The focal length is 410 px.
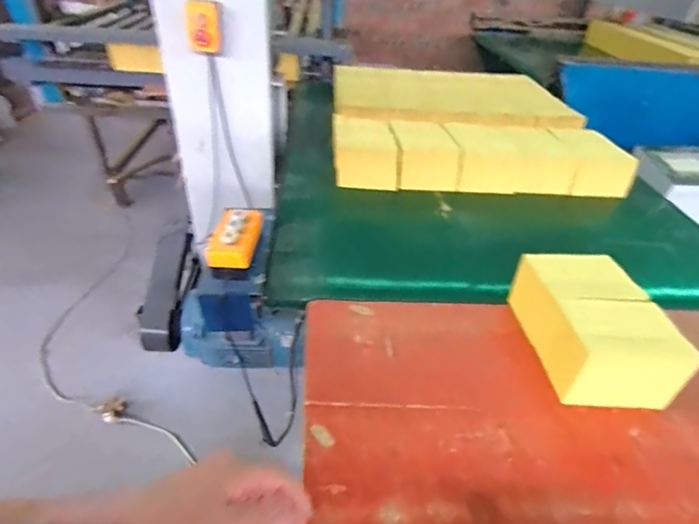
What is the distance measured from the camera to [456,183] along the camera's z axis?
3.736 feet

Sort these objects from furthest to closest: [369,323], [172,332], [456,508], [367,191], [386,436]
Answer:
1. [172,332]
2. [367,191]
3. [369,323]
4. [386,436]
5. [456,508]

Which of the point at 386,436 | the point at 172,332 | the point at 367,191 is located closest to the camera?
the point at 386,436

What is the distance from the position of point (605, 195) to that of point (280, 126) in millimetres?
1004

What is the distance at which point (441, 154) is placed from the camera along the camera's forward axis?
1139 millimetres

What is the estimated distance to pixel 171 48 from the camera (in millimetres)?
1262

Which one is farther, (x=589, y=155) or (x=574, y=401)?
(x=589, y=155)

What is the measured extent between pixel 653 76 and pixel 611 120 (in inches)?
9.67

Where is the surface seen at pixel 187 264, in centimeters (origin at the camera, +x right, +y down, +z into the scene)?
(-68.6, 1.1, 172.5)

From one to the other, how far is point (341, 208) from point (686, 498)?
844 mm

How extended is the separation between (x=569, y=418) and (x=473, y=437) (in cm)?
15.4

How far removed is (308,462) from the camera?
1.776 feet

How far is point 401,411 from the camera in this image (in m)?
0.620

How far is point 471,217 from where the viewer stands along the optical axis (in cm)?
111.7

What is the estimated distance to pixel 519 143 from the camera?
3.973ft

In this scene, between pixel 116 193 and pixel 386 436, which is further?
pixel 116 193

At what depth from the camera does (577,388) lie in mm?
660

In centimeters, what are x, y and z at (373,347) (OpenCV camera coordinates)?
(4.0, 14.5, 71.0)

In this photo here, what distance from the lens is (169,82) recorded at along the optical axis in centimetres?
141.0

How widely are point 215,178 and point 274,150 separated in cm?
24.9

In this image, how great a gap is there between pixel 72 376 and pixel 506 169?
1.720 m

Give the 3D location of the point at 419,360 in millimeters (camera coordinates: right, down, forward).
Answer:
(114, 163, 689)
